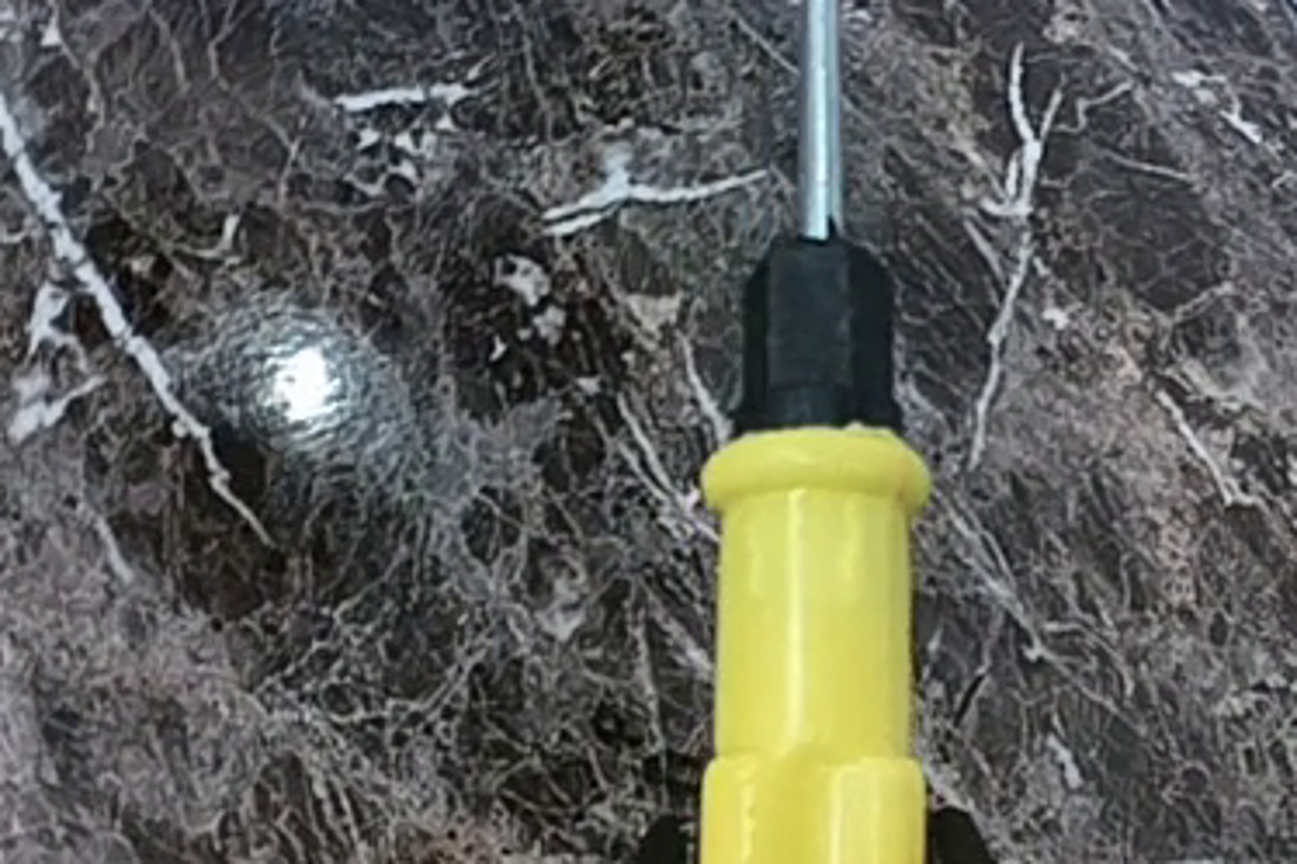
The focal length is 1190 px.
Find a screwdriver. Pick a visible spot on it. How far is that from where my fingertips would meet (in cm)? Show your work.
Where the fingertips would meet: at (810, 863), depth ≈ 9.4 cm
Screwdriver: at (813, 792), depth ≈ 7.8 cm
Forward = object depth - fingertip depth = 7.8 - 9.4 = -1.6 cm
Right of the fingertips ≈ 0.0 cm
Down from the fingertips ≈ -1.4 cm
Total distance = √(forward² + right² + down²) = √((-1.6)² + 0.0² + (-1.4)²) = 2.1 cm
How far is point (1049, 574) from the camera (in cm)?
31.4
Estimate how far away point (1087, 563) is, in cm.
32.0
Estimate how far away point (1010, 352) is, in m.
0.350
